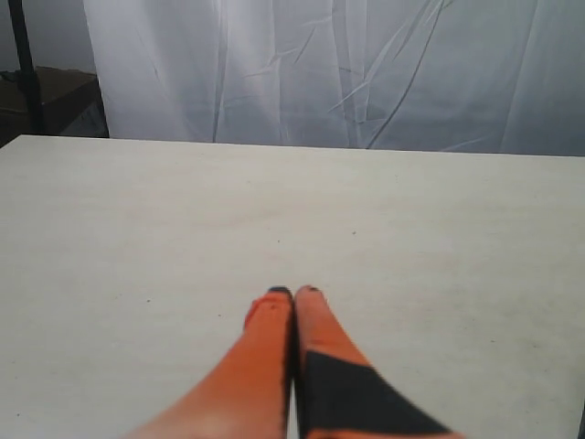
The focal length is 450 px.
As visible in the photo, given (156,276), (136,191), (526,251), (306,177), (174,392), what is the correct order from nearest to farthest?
(174,392), (156,276), (526,251), (136,191), (306,177)

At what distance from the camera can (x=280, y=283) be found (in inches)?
16.75

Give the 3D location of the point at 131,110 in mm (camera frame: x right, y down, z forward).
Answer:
(-285, -158, 803)

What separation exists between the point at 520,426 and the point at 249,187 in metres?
0.388

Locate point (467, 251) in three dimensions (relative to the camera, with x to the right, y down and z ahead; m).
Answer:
(0.187, 0.056, 0.482)

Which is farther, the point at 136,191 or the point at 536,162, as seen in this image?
the point at 536,162

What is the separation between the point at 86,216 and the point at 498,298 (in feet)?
1.440

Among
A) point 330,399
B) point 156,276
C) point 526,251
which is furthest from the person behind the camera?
point 526,251

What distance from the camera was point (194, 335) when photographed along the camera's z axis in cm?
36.6

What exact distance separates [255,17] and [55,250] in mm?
485

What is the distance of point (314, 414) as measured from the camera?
68 mm

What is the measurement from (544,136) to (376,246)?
0.536 m

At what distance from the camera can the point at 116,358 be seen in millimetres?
344

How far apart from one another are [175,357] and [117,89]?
0.578m

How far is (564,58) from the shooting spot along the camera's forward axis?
2.502 feet

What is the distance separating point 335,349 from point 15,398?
0.319 metres

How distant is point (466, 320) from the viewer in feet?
1.292

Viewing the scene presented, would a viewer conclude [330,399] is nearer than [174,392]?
Yes

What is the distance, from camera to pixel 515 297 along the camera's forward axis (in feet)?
1.386

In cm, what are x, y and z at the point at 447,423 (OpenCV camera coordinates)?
(10.6, 15.2, 30.8)

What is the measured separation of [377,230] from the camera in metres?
0.510

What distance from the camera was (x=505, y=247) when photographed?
0.493 metres

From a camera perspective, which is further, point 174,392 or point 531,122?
point 531,122
